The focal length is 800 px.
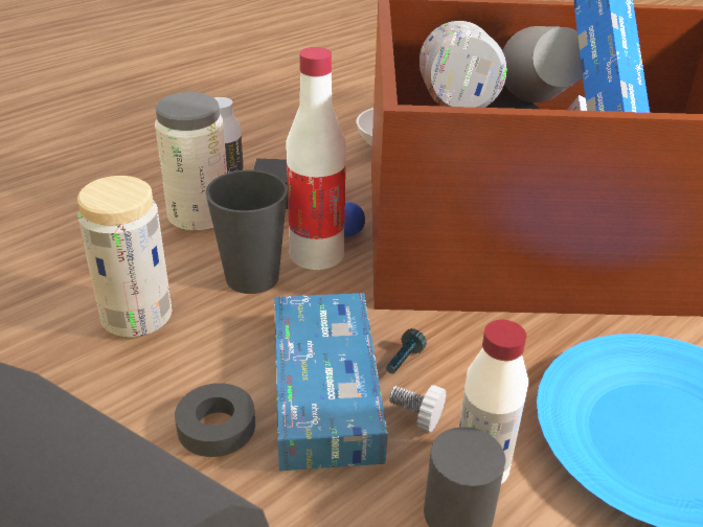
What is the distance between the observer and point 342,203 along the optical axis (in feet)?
2.748

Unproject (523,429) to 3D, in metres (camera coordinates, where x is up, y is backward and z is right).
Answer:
(-0.143, -0.690, 0.148)

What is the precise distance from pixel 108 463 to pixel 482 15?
2.577ft

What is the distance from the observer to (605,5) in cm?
78.8

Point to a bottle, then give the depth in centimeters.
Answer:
[316, 168], 79.2 centimeters

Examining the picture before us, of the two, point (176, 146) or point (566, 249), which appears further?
point (176, 146)

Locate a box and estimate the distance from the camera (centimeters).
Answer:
[326,384], 67.7 centimeters

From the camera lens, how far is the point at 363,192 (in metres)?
0.995

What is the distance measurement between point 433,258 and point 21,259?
441 mm

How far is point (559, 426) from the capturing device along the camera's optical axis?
0.672m

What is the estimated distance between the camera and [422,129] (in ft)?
2.276

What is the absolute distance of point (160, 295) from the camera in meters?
0.761

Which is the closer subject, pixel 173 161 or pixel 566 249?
pixel 566 249

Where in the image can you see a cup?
(248,230)

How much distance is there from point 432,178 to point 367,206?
0.831 ft

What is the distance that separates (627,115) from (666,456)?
291 millimetres

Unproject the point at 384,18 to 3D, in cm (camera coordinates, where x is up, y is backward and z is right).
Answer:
(26.4, -86.4, 3.5)

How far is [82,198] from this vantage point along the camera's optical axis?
702mm

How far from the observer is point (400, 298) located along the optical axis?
0.806m
